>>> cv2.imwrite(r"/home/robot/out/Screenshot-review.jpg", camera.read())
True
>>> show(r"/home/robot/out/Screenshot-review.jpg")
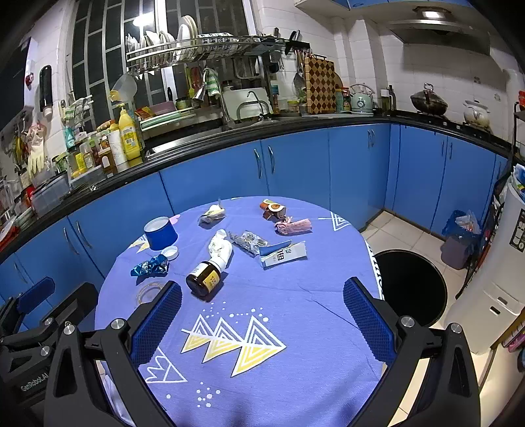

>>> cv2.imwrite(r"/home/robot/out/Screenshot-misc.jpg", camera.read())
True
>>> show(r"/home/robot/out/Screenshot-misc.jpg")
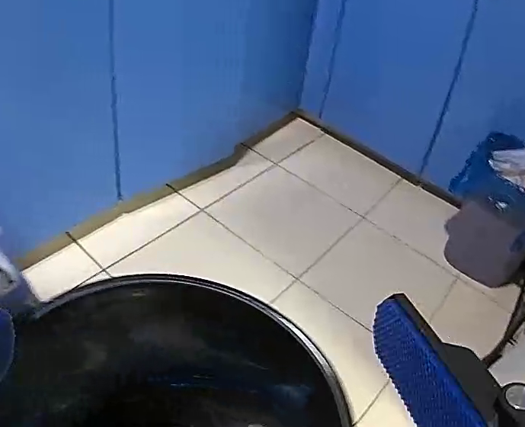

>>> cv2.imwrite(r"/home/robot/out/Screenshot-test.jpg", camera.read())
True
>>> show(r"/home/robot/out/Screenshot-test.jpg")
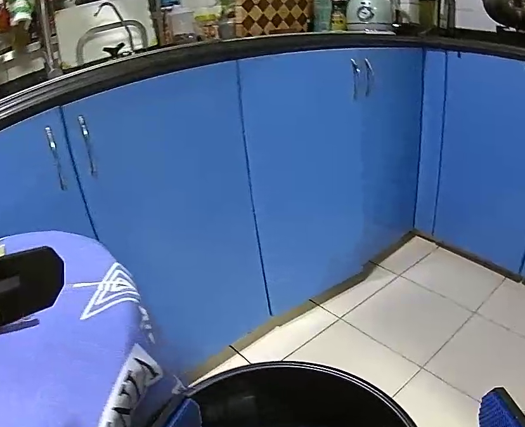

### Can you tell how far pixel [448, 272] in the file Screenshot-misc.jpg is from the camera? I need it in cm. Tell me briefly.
Looks like 109.9 cm.

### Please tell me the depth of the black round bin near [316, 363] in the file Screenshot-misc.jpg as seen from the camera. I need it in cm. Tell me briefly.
Roughly 27.1 cm from the viewpoint.

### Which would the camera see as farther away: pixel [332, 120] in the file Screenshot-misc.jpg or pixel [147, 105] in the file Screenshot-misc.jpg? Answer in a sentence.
It's pixel [332, 120] in the file Screenshot-misc.jpg.

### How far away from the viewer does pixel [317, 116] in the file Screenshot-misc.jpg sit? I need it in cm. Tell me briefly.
Maybe 146.4 cm.

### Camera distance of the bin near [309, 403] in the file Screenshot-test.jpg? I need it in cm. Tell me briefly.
Somewhere near 30.3 cm.

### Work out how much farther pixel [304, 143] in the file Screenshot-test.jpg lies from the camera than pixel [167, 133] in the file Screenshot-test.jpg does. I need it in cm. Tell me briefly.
Around 21.1 cm deeper.

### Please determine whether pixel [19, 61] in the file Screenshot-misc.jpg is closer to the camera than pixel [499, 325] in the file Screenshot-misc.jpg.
yes

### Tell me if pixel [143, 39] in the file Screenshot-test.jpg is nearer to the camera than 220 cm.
yes

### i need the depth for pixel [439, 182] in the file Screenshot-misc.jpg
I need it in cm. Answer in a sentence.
The depth is 127.8 cm.

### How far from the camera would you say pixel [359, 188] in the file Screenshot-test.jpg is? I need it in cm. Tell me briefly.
Somewhere near 112.6 cm.

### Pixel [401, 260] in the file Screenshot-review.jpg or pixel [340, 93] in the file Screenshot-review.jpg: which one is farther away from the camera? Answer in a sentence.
Pixel [340, 93] in the file Screenshot-review.jpg is further away.

